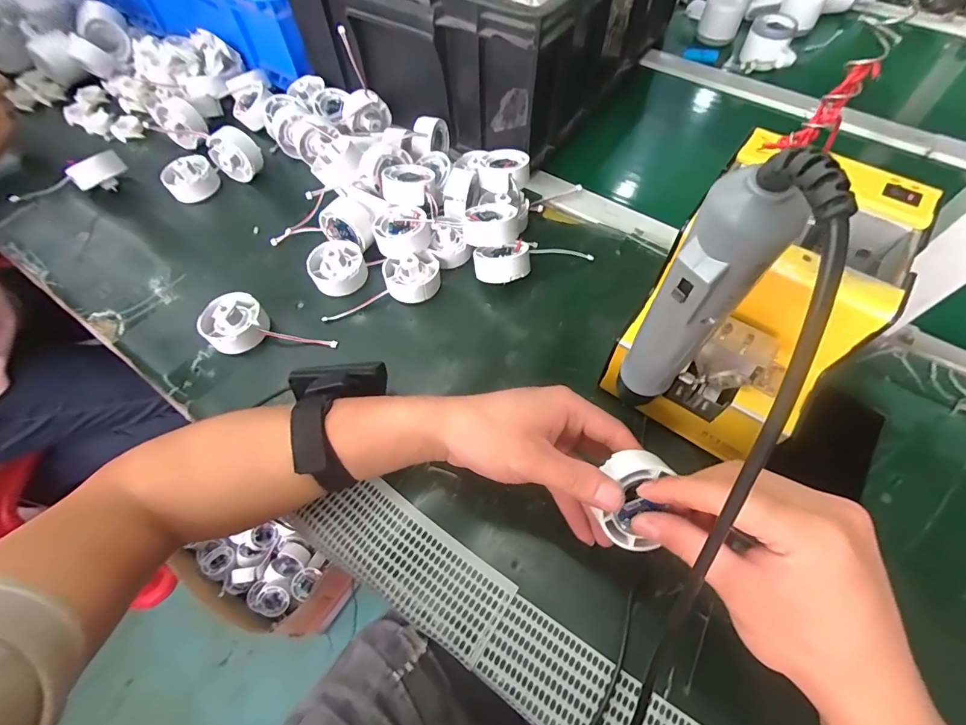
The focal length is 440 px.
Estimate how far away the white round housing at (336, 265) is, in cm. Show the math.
Opposite edges: (306, 268), (367, 268)
True span ~ 6.3 cm
Span in pixels = 367 - 306 = 61 px
Depth = focal length * true span / span in pixels = 440 * 6.3 / 61 = 45.4 cm
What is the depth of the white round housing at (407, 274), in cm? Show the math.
Opposite edges: (384, 284), (440, 271)
True span ~ 5.7 cm
Span in pixels = sqrt((440 - 384)**2 + (284 - 271)**2) = 57 px
Depth = focal length * true span / span in pixels = 440 * 5.7 / 57 = 44.0 cm
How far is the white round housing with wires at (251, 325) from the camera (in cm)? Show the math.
Opposite edges: (215, 349), (336, 341)
True span ~ 11.2 cm
Span in pixels = sqrt((336 - 215)**2 + (349 - 341)**2) = 121 px
Depth = focal length * true span / span in pixels = 440 * 11.2 / 121 = 40.7 cm
